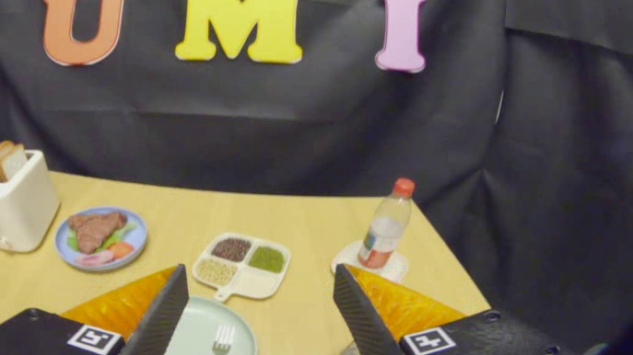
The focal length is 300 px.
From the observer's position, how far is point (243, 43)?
26.48 inches

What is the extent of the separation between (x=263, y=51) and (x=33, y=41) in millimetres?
727

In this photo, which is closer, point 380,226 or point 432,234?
point 380,226

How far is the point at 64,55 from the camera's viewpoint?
53.0 cm

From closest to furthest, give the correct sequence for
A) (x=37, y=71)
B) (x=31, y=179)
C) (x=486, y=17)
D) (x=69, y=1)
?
1. (x=31, y=179)
2. (x=69, y=1)
3. (x=37, y=71)
4. (x=486, y=17)

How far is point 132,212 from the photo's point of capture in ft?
1.732

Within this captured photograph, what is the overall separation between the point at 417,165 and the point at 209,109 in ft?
2.185

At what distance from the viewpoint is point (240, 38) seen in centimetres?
66.2

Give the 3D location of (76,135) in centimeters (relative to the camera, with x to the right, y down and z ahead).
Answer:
(-70.0, -11.7, 65.7)

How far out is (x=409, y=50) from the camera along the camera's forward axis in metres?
0.759

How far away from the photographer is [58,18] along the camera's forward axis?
464mm

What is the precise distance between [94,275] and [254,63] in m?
0.676

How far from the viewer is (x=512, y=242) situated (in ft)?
2.680

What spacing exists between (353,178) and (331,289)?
49.3 cm

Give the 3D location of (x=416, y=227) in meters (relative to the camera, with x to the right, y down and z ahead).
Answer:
(0.238, 0.140, 0.665)

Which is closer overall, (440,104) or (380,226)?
(380,226)

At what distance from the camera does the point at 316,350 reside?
0.364m
